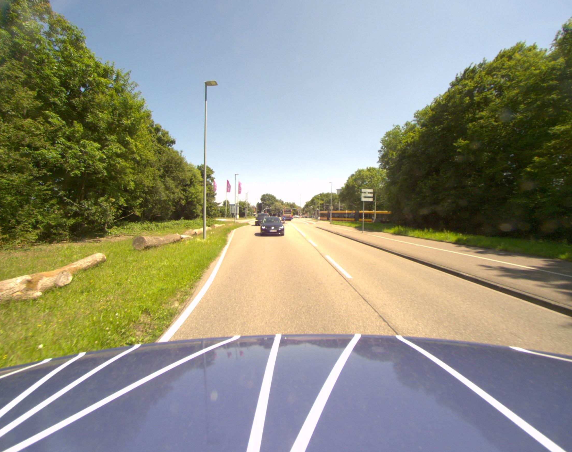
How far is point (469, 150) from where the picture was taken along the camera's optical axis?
61.1ft

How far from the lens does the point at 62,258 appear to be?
25.3 feet

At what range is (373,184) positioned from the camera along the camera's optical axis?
7679cm

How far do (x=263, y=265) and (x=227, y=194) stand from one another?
65016 mm

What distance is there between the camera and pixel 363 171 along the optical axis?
8020 cm

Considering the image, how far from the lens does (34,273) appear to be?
5856 mm

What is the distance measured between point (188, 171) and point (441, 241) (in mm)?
22402

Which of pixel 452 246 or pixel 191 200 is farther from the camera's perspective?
pixel 191 200

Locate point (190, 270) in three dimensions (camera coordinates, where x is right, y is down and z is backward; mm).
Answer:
(-2639, 1195, -6379)

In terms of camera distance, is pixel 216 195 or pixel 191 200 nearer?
pixel 191 200

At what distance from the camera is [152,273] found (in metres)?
6.04

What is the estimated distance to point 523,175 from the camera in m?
16.6

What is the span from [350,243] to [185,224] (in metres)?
16.8

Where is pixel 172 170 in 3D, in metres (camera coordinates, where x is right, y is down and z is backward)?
(-11.21, -5.39, -22.38)

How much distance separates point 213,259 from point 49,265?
179 inches

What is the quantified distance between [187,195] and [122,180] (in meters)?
13.3

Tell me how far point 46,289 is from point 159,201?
21214 millimetres

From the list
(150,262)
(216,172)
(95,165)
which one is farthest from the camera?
(216,172)

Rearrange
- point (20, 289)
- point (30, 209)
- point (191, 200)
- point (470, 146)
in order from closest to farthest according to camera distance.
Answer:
point (20, 289) < point (30, 209) < point (470, 146) < point (191, 200)

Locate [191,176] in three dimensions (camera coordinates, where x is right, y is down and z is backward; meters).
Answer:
(-9.87, -5.13, -23.81)

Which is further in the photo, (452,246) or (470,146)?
(470,146)

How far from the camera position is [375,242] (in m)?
15.5

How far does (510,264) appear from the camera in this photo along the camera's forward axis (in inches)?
337
